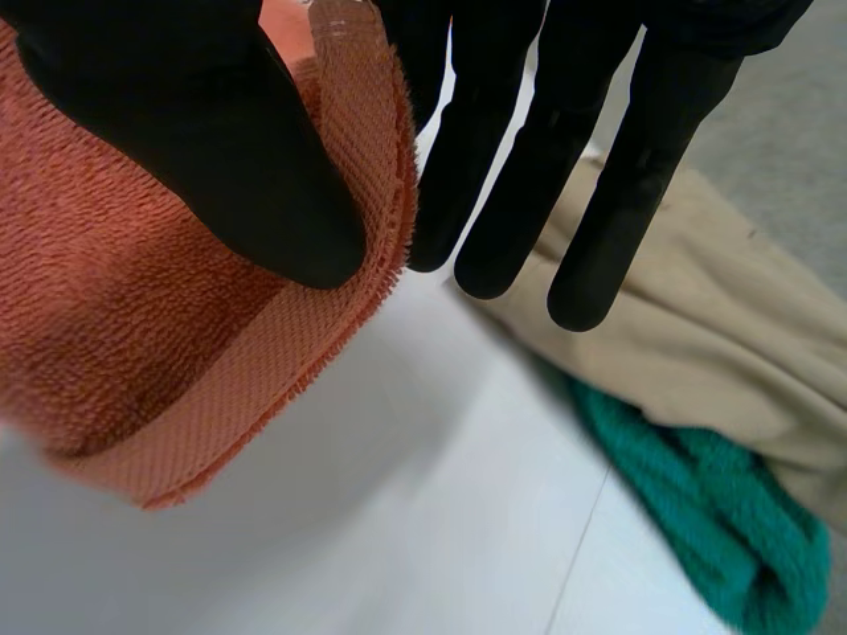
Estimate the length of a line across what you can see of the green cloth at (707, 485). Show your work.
Physical size: about 5.8 cm
Edge pixels: (661, 530), (745, 450)
Size in pixels = sqrt((745 - 661)^2 + (530 - 450)^2) = 116 px
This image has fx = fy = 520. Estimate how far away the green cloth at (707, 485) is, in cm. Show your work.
Depth = focal length * physical size / size in pixels = 520 * 5.8 / 116 = 26.0 cm
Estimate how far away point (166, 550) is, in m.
0.152
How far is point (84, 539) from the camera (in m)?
0.143
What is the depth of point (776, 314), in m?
0.239
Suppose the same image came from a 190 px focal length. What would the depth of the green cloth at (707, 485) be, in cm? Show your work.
Depth = focal length * physical size / size in pixels = 190 * 5.8 / 116 = 9.5 cm
